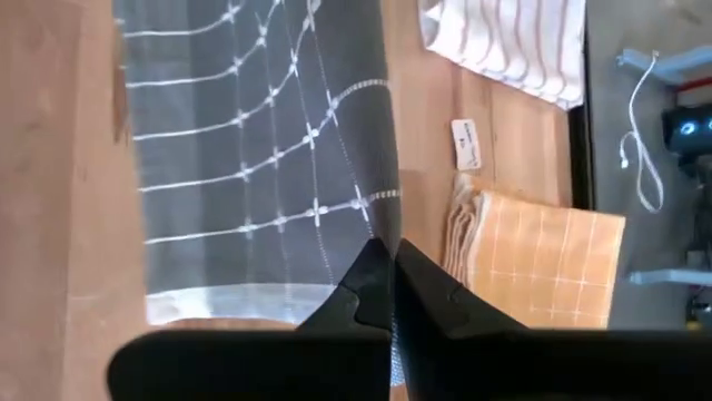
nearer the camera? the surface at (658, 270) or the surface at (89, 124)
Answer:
surface at (89, 124)
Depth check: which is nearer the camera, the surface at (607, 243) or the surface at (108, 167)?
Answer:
surface at (108, 167)
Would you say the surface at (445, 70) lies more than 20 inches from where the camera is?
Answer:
no
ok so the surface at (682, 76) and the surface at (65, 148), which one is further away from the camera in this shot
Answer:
surface at (682, 76)
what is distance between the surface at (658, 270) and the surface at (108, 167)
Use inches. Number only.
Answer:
104.4
